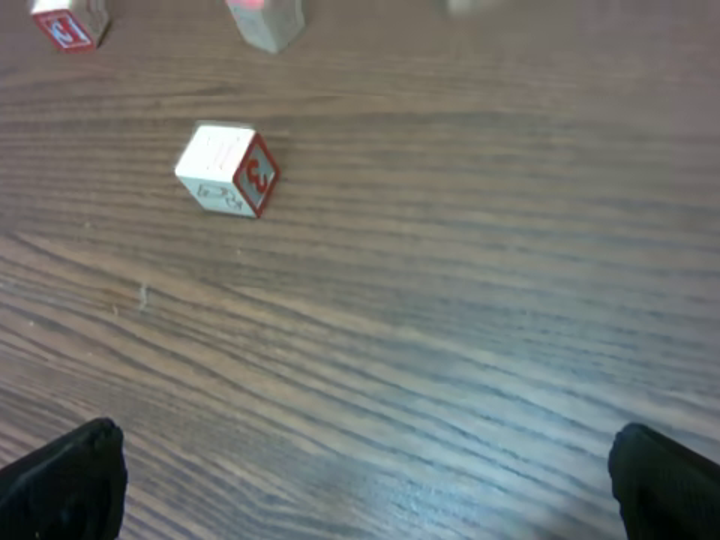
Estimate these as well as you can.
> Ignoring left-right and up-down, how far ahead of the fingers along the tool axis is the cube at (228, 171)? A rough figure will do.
5 inches
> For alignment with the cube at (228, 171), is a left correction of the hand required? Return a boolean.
true
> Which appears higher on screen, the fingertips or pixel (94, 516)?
the fingertips
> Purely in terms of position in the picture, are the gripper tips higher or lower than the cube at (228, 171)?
lower
